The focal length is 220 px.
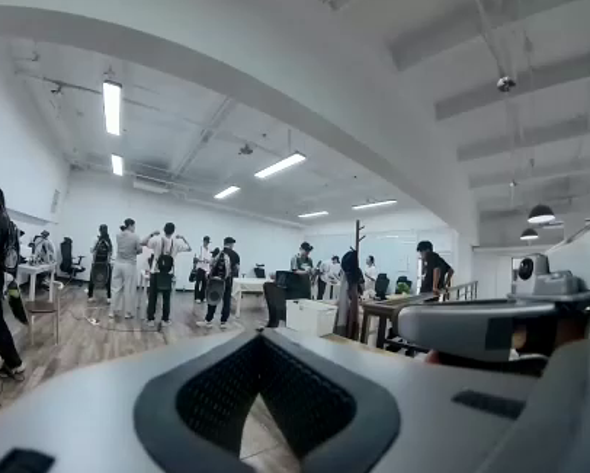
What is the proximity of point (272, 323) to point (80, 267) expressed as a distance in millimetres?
5074

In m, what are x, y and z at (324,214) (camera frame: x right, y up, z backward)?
(0.869, 0.629, -6.357)

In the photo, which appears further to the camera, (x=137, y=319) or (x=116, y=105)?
(x=137, y=319)

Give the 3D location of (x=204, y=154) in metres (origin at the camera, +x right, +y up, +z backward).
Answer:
(-1.974, 1.810, -4.341)

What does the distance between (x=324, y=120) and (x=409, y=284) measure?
213.52 inches

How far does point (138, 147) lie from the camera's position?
364.7 cm

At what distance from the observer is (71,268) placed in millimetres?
3525

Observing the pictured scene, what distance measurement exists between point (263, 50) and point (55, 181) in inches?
204.10

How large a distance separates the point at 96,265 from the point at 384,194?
283.66 inches

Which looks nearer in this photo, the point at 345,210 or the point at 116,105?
the point at 116,105

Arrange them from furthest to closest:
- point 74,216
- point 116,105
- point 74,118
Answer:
point 74,216, point 74,118, point 116,105

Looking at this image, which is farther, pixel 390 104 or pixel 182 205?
pixel 182 205

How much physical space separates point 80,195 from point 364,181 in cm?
732.4

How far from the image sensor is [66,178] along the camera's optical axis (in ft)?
10.97

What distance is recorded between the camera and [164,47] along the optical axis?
636mm

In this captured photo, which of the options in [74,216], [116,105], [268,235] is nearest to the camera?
[116,105]

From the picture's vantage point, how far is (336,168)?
5.09m

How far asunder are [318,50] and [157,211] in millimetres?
5402

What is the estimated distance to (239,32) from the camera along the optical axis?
0.83m

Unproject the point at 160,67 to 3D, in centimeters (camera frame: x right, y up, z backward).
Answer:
(-60.9, 80.5, -73.9)

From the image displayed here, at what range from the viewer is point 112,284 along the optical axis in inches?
111.88

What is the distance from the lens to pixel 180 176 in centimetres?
520.0

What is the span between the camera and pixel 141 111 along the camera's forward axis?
8.512 feet
